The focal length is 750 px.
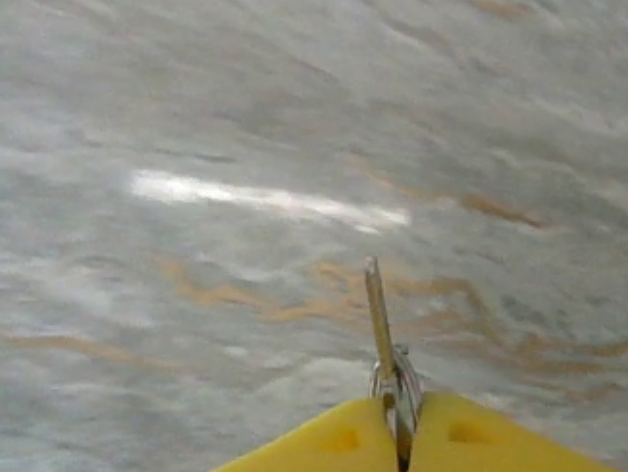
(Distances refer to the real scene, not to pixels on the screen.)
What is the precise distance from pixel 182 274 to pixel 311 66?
0.138 feet

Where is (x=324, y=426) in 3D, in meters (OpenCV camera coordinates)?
(0.001, 0.021, 0.086)

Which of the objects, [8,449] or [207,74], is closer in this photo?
[207,74]

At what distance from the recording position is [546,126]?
0.096 m

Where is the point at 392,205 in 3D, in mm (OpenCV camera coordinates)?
(11, -5, 108)

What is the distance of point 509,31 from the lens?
92 mm

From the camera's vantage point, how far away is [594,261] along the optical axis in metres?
0.100

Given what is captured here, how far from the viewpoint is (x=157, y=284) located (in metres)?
0.128

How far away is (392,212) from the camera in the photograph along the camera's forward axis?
108 millimetres

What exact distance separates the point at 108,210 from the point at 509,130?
0.217 feet

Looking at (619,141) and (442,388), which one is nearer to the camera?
(619,141)

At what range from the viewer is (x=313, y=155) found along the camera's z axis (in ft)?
0.358

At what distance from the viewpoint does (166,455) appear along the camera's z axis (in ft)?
0.468

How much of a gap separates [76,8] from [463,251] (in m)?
0.068

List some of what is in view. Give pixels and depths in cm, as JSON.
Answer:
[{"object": "key", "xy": [384, 318], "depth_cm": 11.4}]

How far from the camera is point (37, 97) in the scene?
122mm

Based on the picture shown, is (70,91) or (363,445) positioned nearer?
(363,445)

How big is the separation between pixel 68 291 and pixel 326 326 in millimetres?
47
